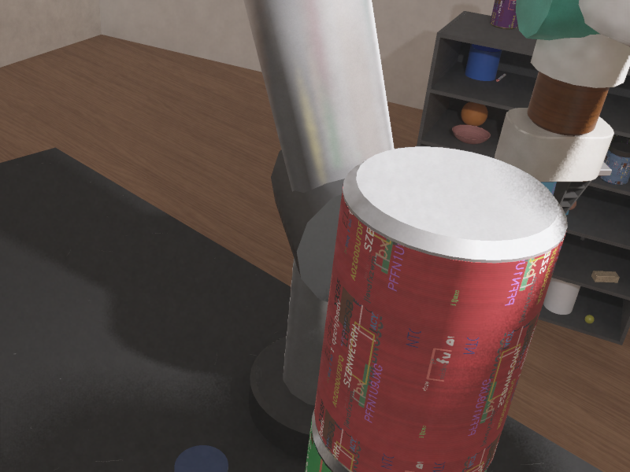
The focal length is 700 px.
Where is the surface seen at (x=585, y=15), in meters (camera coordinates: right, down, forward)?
(0.183, -0.150, 0.477)

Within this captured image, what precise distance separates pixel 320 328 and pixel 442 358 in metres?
0.29

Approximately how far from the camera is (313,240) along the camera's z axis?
444 millimetres

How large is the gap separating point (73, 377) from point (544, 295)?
477 millimetres

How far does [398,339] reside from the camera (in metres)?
0.22

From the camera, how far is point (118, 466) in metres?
0.53

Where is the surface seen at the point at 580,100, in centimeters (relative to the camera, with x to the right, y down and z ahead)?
(20.3, -10.4, 53.7)

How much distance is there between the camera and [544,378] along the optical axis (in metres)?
1.85

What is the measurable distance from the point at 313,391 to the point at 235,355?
0.407 feet

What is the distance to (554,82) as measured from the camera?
21.26 inches

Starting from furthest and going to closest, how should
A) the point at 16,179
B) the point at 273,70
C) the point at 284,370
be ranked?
the point at 16,179 > the point at 284,370 > the point at 273,70

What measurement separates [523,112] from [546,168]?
2.08 inches

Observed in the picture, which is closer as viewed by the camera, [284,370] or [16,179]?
[284,370]

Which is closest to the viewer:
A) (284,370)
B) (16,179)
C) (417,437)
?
(417,437)

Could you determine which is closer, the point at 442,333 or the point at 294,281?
the point at 442,333

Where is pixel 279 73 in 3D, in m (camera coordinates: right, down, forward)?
(-0.021, -0.095, 0.412)

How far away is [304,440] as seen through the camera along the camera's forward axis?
1.753 ft

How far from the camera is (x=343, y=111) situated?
0.42 metres

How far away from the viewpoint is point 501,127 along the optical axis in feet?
6.93

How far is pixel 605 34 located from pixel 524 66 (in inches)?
66.55

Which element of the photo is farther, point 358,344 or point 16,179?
point 16,179

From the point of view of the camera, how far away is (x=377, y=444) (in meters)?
0.25

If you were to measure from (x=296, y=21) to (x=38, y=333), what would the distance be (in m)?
0.41
